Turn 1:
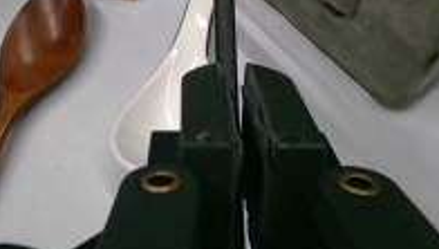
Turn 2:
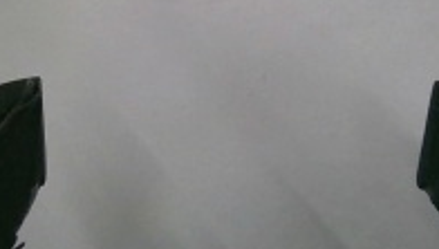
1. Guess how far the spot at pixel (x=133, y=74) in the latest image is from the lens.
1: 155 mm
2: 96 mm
1
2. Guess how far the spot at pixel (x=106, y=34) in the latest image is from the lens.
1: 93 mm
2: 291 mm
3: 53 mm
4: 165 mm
4
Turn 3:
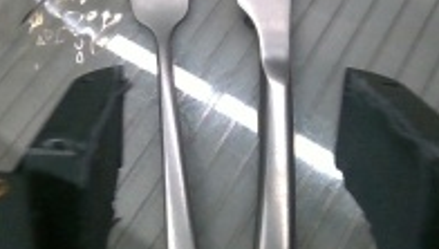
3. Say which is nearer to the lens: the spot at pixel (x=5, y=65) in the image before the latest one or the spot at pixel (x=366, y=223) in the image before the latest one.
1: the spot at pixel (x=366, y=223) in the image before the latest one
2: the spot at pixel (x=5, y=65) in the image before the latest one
1
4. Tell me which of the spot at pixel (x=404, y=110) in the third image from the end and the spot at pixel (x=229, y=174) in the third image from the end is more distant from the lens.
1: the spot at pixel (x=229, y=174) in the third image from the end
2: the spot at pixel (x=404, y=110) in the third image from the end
2
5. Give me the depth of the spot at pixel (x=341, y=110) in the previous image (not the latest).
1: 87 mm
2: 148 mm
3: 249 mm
2
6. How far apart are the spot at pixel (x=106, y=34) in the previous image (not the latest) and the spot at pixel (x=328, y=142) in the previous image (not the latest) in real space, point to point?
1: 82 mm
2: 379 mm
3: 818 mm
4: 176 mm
1
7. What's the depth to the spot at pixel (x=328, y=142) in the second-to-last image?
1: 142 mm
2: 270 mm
1
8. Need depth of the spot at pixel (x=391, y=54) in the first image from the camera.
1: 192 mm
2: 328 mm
1
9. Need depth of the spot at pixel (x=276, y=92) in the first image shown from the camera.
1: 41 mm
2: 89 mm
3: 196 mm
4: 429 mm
2
